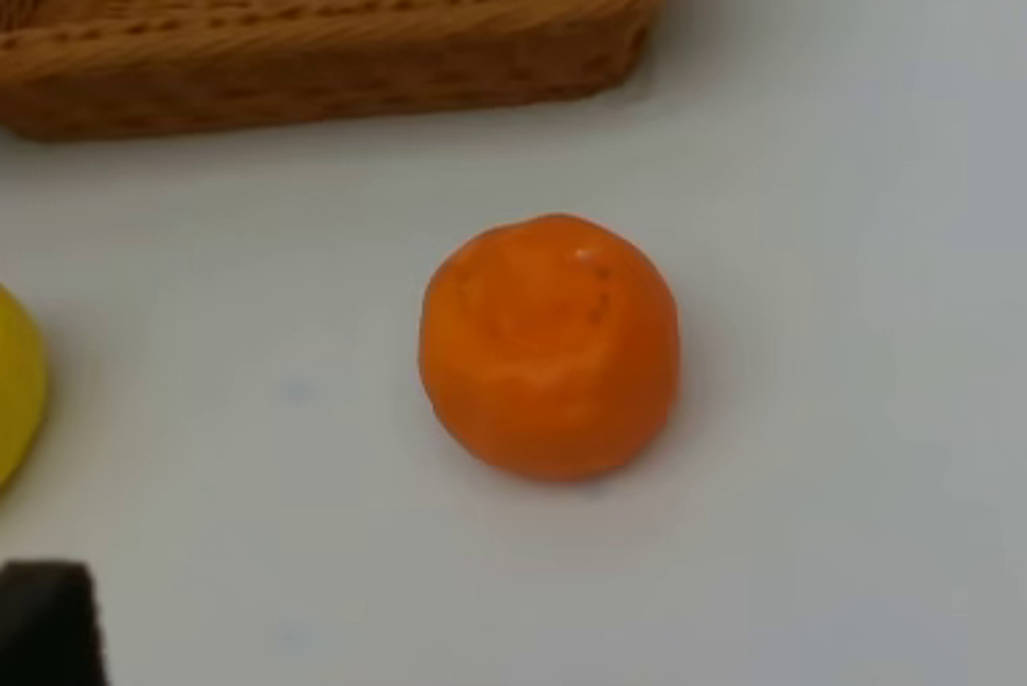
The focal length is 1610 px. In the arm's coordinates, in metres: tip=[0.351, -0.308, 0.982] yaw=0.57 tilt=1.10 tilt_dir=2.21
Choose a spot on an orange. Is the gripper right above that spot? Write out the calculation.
Orange: pixel (549, 348)
Where the gripper would land: below the image
Offset right in the image ≈ -0.055 m
Offset up in the image ≈ 0.188 m
Image right, in the arm's axes = (cos(yaw), sin(yaw)) = (cos(0.57), sin(0.57)) = (0.842, 0.540)
Image up, in the arm's axes = (-sin(yaw), cos(yaw)) = (-0.540, 0.842)
Move = offset right × image right + offset up × image up = -0.055 × (0.842, 0.540) + 0.188 × (-0.540, 0.842) = (-0.148, 0.129) m
Goal = tip + move = (0.351, -0.308) + (-0.148, 0.129) = (0.203, -0.179) m
Length of the move = √((-0.148)² + 0.129²) = 0.196 m
Lined up (within 0.02 m)? 0.196 ≥ 0.02, so no
